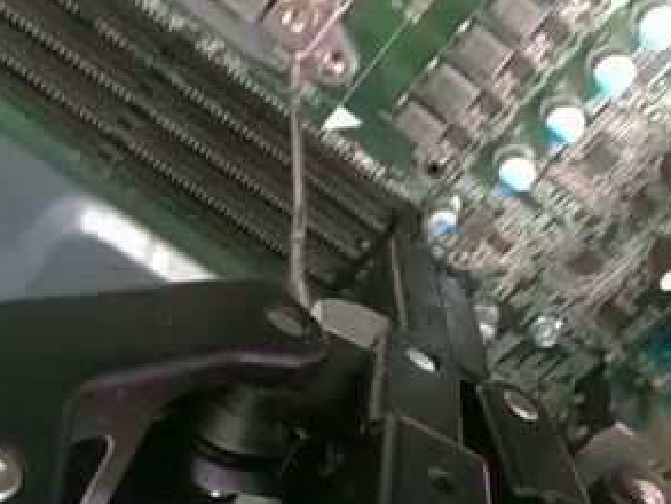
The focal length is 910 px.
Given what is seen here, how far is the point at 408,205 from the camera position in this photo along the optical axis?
21.5 centimetres

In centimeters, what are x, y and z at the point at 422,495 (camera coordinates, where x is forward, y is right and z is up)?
(8.9, 0.9, -2.4)

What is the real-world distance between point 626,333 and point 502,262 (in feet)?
0.123

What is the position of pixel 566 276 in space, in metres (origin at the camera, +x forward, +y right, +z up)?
(0.221, 0.057, -0.006)

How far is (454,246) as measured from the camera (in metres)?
0.221

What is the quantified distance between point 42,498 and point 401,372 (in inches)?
2.15

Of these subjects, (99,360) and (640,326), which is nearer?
(99,360)

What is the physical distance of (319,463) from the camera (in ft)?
0.376

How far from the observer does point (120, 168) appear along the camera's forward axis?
221 mm

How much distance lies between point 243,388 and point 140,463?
1.6cm

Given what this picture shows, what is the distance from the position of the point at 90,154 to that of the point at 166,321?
12.8cm

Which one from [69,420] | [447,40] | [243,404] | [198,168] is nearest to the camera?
[69,420]

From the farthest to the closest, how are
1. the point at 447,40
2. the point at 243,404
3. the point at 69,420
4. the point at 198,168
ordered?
the point at 198,168
the point at 447,40
the point at 243,404
the point at 69,420

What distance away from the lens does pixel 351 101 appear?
20.6 centimetres

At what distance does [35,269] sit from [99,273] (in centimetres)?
1.5

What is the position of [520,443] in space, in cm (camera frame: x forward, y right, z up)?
(11.6, 2.4, -2.5)

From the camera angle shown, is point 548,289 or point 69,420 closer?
point 69,420

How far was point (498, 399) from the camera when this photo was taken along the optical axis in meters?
0.125

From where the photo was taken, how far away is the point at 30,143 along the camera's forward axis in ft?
0.726

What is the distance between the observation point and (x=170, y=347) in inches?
3.88

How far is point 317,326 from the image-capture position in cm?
11.8

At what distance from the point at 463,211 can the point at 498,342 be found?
39 millimetres
